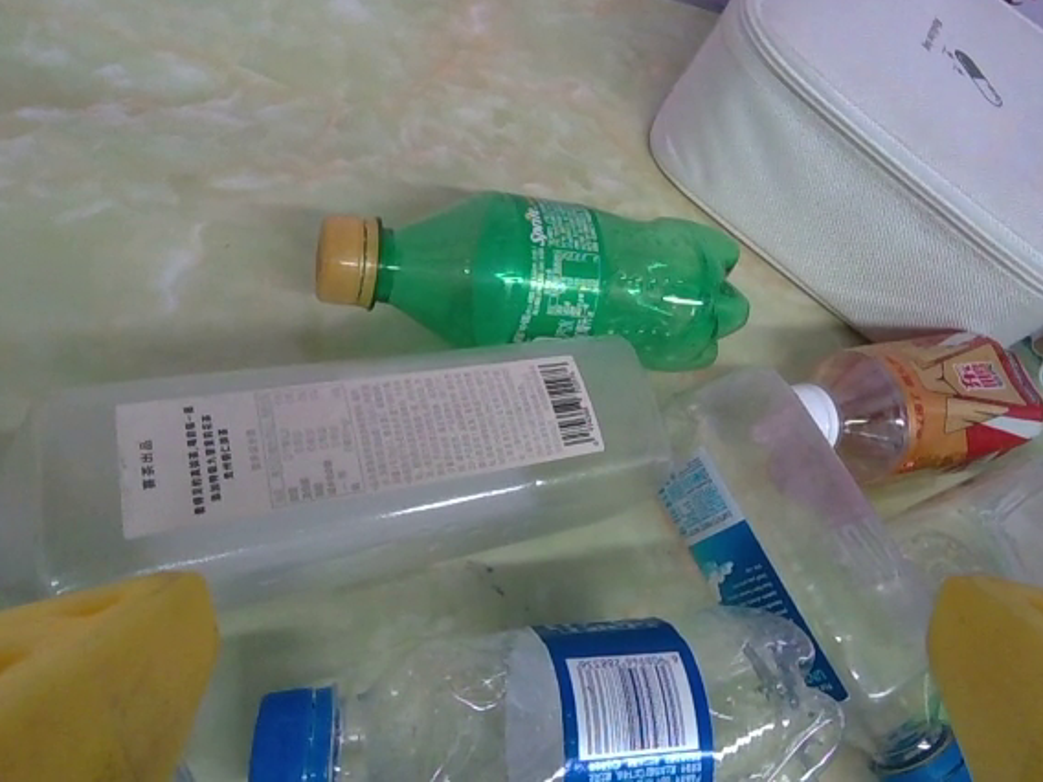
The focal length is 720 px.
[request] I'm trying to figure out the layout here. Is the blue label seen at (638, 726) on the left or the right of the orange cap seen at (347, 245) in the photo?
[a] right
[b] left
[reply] [a] right
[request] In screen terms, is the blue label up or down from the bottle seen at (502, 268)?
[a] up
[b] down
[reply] [b] down
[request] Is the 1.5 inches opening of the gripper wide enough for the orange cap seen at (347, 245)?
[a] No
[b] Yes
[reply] [b] Yes
